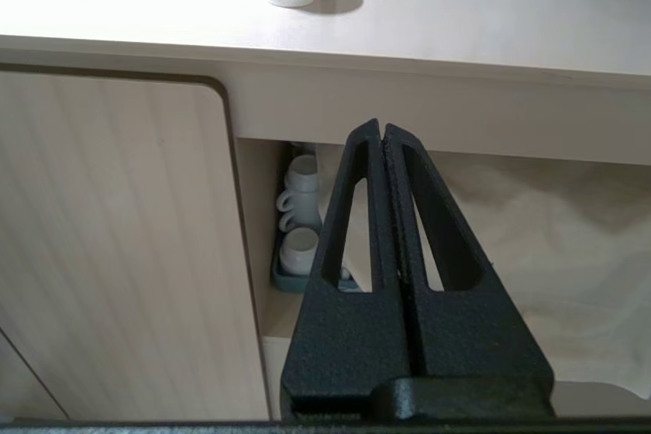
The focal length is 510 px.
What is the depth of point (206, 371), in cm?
82.1
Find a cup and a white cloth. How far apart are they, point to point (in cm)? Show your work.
Cup: at (297, 250), depth ≈ 79.8 cm
White cloth: at (638, 253), depth ≈ 71.1 cm
Difference in the image plane ≈ 48.8 cm
Depth difference = 79.8 - 71.1 = 8.7 cm
Distance = √(difference in the image plane² + depth difference²) = √(48.8² + 8.7²) = 49.6 cm
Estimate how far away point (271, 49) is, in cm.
43.6
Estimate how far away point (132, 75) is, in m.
0.459
